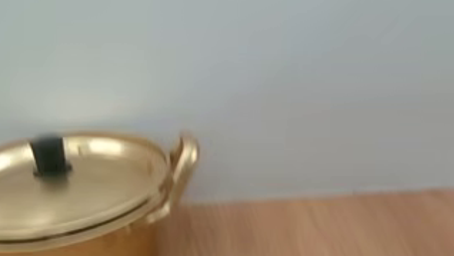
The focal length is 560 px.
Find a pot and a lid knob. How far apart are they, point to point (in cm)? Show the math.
Pot: pixel (53, 216), depth ~ 34.5 cm
Lid knob: pixel (46, 148), depth ~ 37.8 cm
Gap across the image ~ 4.9 cm
Depth gap = 37.8 - 34.5 = 3.3 cm
Distance = sqrt(gap across the image**2 + depth gap**2) = sqrt(4.9**2 + 3.3**2) = 5.9 cm
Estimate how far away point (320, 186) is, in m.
0.509
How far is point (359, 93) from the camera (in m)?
0.469
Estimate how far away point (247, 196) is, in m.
0.511
